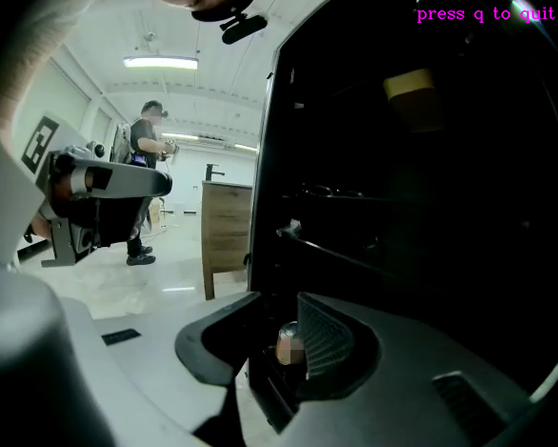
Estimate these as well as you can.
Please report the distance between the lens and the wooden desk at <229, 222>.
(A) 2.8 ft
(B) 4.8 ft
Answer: (A)
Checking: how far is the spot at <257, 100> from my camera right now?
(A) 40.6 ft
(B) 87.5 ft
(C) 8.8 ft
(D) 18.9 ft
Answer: (C)
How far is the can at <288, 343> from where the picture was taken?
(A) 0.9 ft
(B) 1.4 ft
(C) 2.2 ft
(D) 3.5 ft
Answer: (A)
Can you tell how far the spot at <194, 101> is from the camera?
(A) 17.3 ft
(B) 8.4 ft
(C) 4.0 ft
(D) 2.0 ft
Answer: (B)
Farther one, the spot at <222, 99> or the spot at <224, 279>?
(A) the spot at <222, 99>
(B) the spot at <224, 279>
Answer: (A)
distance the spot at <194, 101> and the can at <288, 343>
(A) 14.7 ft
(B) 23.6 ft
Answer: (A)
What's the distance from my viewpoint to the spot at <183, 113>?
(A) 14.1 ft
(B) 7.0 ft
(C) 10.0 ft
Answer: (C)
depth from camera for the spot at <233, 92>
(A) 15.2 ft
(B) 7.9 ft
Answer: (B)
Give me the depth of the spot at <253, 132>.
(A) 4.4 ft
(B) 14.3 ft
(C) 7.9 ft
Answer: (B)
